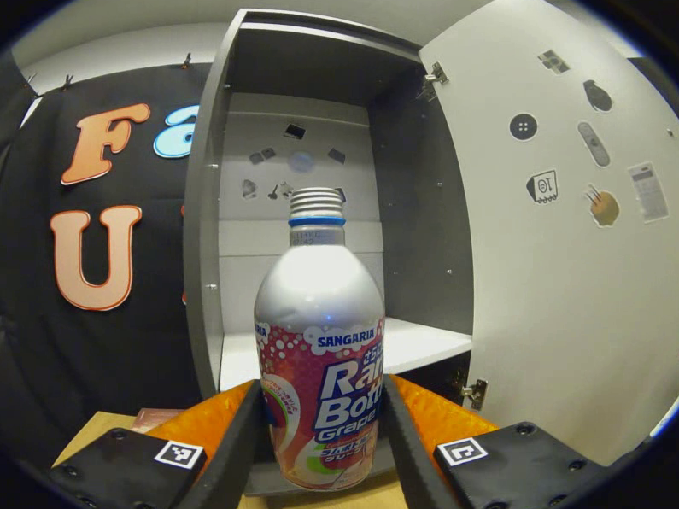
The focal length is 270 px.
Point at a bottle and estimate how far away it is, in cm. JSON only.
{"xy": [321, 356], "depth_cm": 9.6}
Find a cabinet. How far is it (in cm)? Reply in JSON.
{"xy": [304, 168], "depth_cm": 56.9}
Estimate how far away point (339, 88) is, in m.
0.530
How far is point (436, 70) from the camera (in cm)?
34.3
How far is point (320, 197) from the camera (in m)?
0.115
